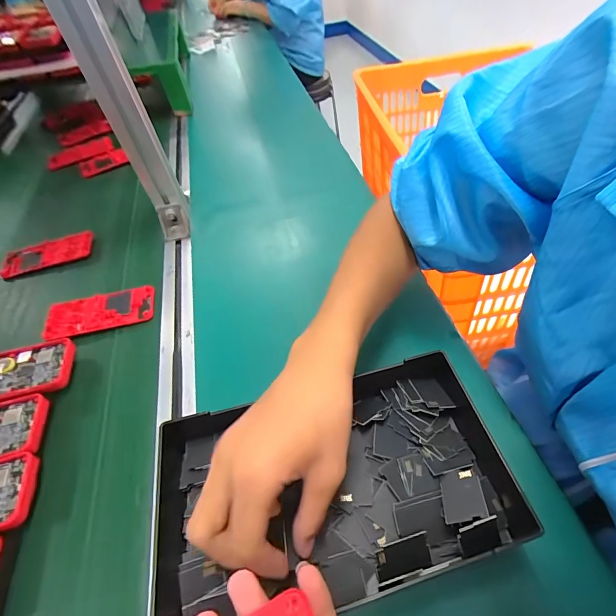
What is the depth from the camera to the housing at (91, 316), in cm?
45.4
